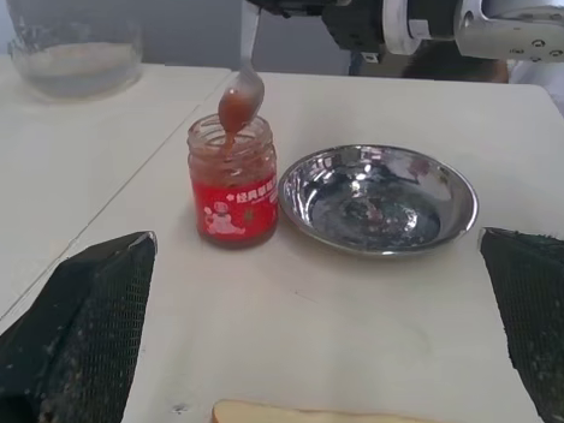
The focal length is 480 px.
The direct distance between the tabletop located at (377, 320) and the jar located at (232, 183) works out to 119mm.
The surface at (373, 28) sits 251mm from the camera.
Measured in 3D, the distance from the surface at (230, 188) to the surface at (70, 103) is 363mm.
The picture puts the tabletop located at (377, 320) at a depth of 273mm.
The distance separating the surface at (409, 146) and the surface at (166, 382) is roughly 309mm.
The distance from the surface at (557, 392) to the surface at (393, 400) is 167mm.
